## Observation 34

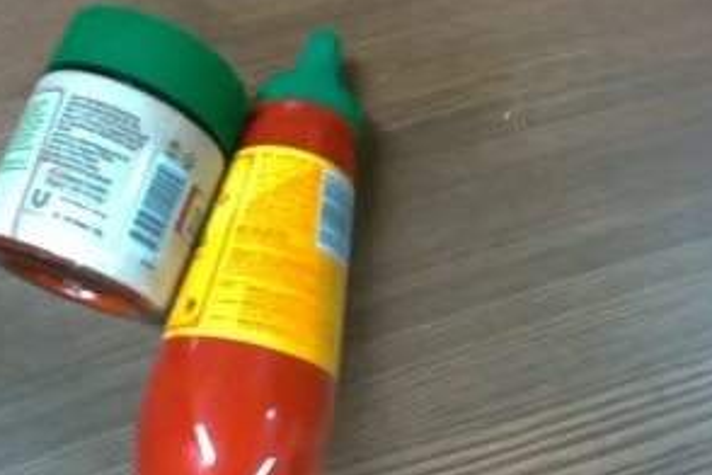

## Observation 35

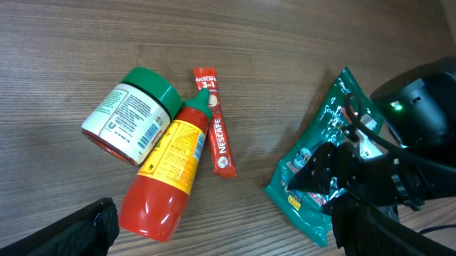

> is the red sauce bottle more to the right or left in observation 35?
left
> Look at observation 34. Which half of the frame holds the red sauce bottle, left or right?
left
